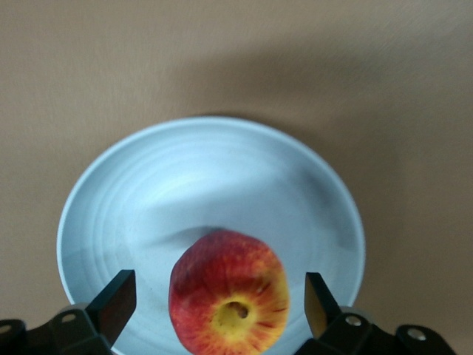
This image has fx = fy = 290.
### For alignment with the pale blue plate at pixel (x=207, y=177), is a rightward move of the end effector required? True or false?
false

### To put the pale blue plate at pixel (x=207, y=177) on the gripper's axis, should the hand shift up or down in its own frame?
up

